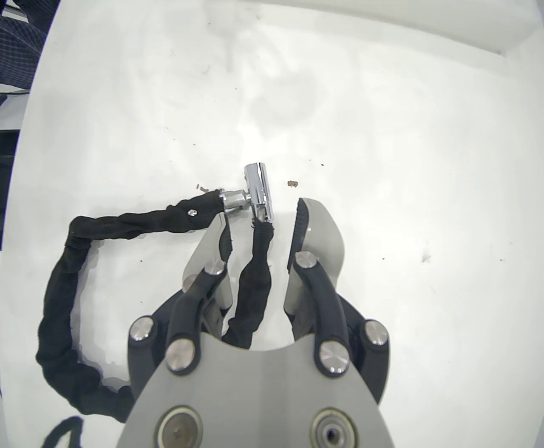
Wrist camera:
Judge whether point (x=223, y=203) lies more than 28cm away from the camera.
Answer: Nope.
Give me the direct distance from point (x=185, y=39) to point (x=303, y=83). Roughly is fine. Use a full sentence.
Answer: Between point (x=185, y=39) and point (x=303, y=83), the distance is 12cm.
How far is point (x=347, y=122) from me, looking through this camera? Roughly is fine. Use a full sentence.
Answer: The depth at point (x=347, y=122) is 19cm.
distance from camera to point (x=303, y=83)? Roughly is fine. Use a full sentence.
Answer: The range from the camera to point (x=303, y=83) is 19cm.
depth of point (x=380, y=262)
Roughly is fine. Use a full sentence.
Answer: The distance from the camera to point (x=380, y=262) is 18cm.
